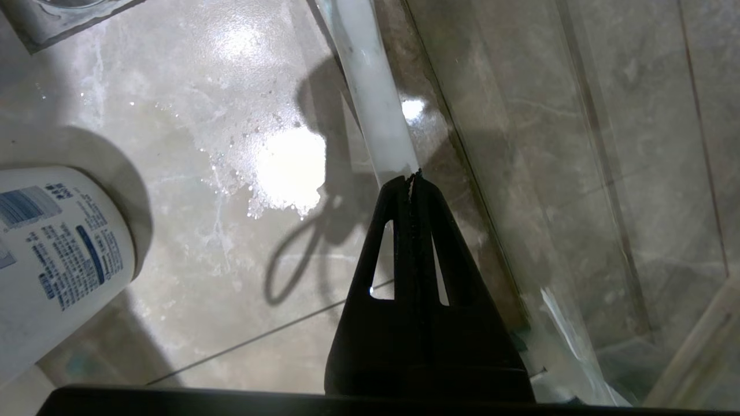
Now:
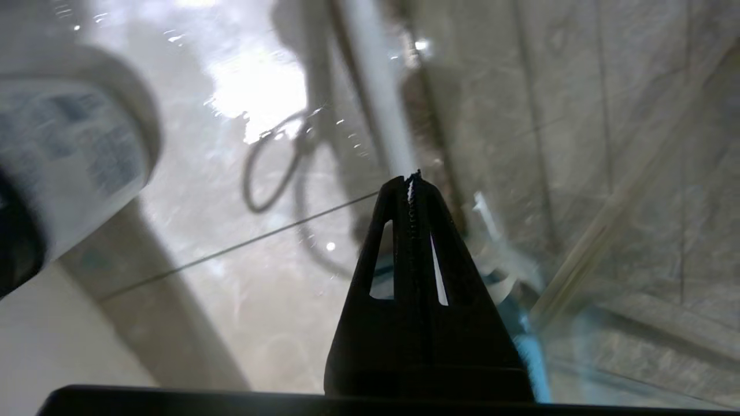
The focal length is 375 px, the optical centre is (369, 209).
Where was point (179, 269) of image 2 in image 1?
[177, 372]
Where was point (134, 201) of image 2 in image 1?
[123, 295]
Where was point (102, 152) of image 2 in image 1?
[63, 254]
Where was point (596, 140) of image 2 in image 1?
[696, 192]
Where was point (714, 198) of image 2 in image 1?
out of view
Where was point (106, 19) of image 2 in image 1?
[89, 96]
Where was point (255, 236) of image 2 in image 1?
[265, 330]
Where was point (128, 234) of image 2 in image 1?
[118, 333]
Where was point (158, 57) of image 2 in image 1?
[144, 132]
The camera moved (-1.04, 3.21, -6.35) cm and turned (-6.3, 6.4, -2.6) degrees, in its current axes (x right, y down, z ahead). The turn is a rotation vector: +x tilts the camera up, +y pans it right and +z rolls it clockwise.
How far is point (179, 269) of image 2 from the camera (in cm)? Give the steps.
Same point in image 1: (177, 372)
Lens distortion: small
Corrected for the turn = (177, 372) rotated by (6.3, -6.4, 2.6) degrees = (123, 324)
Parallax in x = 123 - 179 = -56 px
Pixels from centre = 123 - 369 = -246 px
Depth = (focal length * move right - pixels from centre * move ahead) / parallax = (375 * (-1.04) - (-246) * (-6.35)) / (-56) = (-390 - 1562.1) / (-56) = -1952.1 / (-56) = 34.9 cm
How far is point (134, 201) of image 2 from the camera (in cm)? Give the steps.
Same point in image 1: (123, 295)
Lens distortion: small
Corrected for the turn = (123, 295) rotated by (6.3, -6.4, 2.6) degrees = (60, 245)
Parallax in x = 60 - 134 = -74 px
Pixels from centre = 60 - 369 = -309 px
Depth = (focal length * move right - pixels from centre * move ahead) / parallax = (375 * (-1.04) - (-309) * (-6.35)) / (-74) = (-390 - 1962.15) / (-74) = -2352.15 / (-74) = 31.8 cm
